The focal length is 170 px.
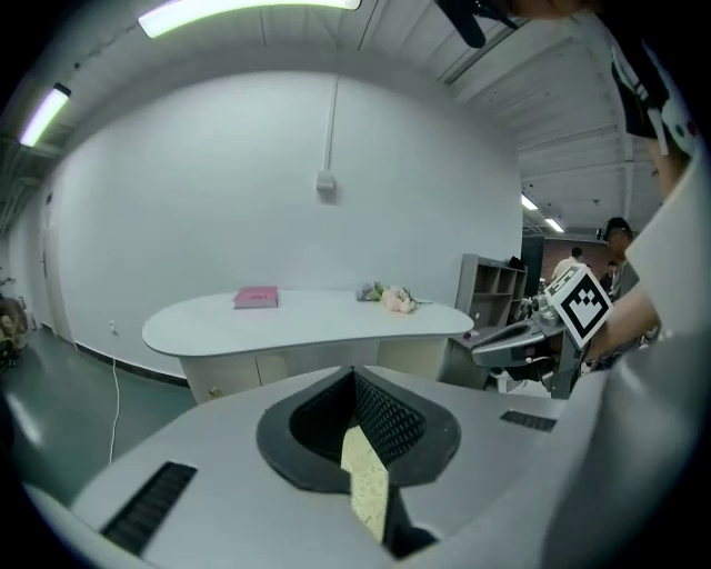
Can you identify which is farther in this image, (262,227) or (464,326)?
(262,227)

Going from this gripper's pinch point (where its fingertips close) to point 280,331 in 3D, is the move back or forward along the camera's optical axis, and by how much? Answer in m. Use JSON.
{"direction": "forward", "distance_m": 0.358}

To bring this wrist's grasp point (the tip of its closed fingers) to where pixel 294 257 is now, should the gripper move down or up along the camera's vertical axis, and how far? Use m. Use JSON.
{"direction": "up", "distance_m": 0.193}

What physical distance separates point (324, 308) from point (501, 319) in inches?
63.67

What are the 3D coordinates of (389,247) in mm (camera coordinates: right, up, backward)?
(186, 216, -948)

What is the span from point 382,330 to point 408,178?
0.927m

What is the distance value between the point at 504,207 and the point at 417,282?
4.212ft

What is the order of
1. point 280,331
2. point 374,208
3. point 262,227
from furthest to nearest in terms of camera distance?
1. point 374,208
2. point 262,227
3. point 280,331

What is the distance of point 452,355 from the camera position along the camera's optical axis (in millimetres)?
1224

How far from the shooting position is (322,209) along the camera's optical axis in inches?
32.25

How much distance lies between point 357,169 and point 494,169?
1.402 metres

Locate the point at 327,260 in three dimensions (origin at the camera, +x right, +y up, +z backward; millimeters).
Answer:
(-159, 126, -867)

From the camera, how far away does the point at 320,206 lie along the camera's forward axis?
2.668 feet

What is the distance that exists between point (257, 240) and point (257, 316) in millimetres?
429

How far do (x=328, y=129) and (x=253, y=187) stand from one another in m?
0.527

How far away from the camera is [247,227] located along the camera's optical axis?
0.735 meters

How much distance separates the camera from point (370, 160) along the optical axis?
0.835m

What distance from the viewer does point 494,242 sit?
4.001 feet

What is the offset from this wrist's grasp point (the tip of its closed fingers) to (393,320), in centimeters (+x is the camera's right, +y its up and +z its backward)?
(12.4, -7.8, -47.9)

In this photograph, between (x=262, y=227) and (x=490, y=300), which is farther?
(x=490, y=300)

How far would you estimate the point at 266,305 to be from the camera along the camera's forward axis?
0.603 metres

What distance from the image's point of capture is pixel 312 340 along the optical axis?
0.439 meters

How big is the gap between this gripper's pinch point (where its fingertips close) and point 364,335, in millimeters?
390

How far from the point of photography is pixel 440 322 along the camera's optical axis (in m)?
0.588

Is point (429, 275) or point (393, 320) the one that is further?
point (429, 275)

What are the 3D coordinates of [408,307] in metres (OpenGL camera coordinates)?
(0.196, -0.088, -0.623)

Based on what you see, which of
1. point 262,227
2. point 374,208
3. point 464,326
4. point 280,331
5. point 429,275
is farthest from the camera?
point 429,275
